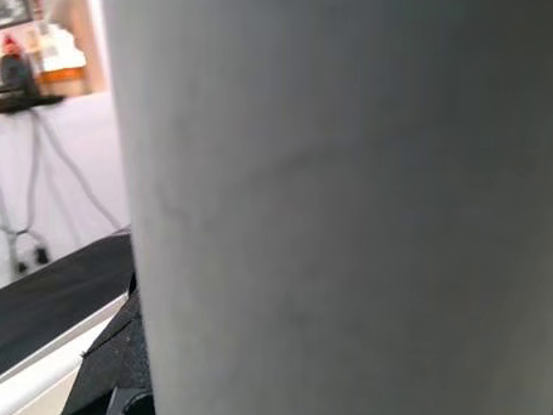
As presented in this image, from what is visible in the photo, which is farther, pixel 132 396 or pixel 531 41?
pixel 132 396

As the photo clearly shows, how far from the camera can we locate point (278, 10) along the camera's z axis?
0.132ft

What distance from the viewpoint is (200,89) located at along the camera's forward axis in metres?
0.044

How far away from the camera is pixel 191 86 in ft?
0.146

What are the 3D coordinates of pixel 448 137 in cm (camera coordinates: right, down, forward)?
(1.5, -0.6, 4.2)

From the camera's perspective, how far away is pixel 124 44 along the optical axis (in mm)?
47

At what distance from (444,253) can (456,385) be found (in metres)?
0.017

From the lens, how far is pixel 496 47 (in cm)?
4.0

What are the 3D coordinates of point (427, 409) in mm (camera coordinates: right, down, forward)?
(16, 22, 55)

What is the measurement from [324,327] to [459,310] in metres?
0.013

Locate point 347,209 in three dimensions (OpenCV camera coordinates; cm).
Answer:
(0.6, 0.0, 4.6)

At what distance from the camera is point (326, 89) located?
0.138ft

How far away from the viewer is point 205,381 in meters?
0.058

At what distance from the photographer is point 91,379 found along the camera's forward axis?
69mm

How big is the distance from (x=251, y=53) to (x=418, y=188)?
0.019 metres

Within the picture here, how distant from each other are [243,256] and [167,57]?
0.021 metres

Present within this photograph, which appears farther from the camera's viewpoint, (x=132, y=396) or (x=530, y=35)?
(x=132, y=396)

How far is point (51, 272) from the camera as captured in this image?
659 mm

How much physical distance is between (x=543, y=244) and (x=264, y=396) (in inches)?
1.31
